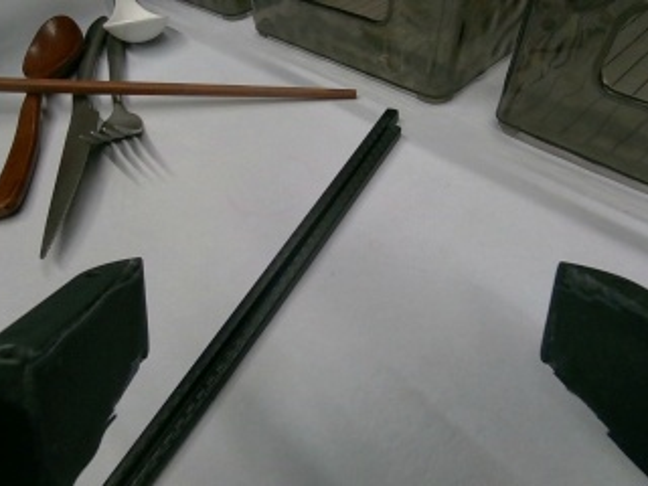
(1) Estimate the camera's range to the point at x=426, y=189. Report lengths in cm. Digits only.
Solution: 18.5
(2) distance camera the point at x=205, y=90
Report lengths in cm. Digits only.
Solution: 23.8
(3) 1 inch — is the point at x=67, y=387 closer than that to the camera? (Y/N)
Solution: N
